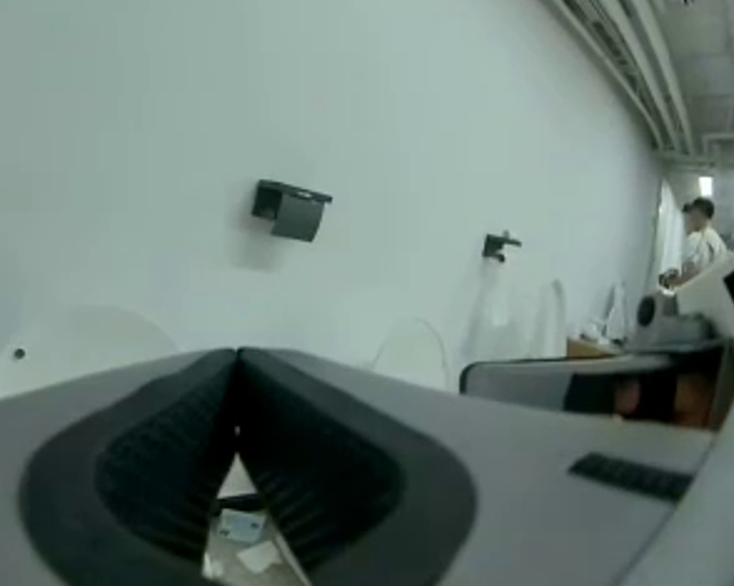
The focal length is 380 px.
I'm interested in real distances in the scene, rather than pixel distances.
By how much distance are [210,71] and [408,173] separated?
0.75 m

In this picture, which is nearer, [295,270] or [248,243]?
[248,243]

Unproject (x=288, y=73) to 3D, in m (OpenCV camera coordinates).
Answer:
(-0.183, -0.583, 0.890)

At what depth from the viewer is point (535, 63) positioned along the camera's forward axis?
1806 mm

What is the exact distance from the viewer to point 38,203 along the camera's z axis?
0.58 metres

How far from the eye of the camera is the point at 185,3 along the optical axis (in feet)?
2.12

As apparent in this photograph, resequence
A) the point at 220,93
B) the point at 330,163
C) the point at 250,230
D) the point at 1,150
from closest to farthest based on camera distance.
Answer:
the point at 1,150
the point at 220,93
the point at 250,230
the point at 330,163

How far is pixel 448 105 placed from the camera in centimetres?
136.6

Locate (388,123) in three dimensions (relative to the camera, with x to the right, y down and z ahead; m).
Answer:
(0.092, -0.535, 1.176)

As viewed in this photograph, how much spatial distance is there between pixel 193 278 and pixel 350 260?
502mm

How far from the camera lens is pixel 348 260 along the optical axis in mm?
1200

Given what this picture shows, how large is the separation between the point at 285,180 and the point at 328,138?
18.9 centimetres

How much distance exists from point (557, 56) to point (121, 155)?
2418mm

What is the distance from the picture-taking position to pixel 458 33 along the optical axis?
1336 millimetres

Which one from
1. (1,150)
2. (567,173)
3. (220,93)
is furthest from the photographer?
(567,173)

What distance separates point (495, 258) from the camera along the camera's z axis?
1.72 m

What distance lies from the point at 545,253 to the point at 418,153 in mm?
1226

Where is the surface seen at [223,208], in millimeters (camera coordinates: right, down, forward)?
(-348, -201, 877)

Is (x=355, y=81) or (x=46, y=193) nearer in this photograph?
(x=46, y=193)

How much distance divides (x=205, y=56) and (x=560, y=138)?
2.07 metres

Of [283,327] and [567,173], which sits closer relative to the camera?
[283,327]

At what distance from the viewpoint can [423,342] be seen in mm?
1121

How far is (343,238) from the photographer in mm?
1163
